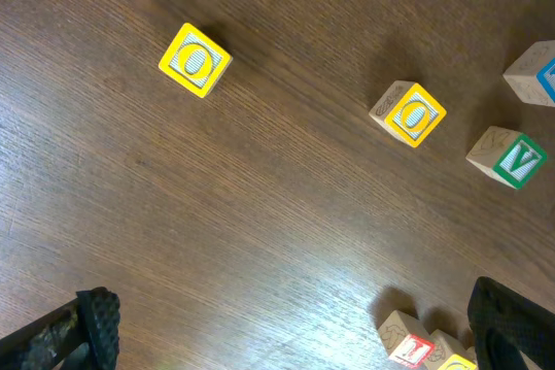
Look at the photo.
If the cube located at column 552, row 71 were pushed directly toward the centre of the photo, which way would it move in the image, right or left?
Options: left | right
left
To slide the cube located at column 552, row 71 toward the block located at column 195, row 62, which way do I push it, left or right, from the camera's view?
Options: left | right
left
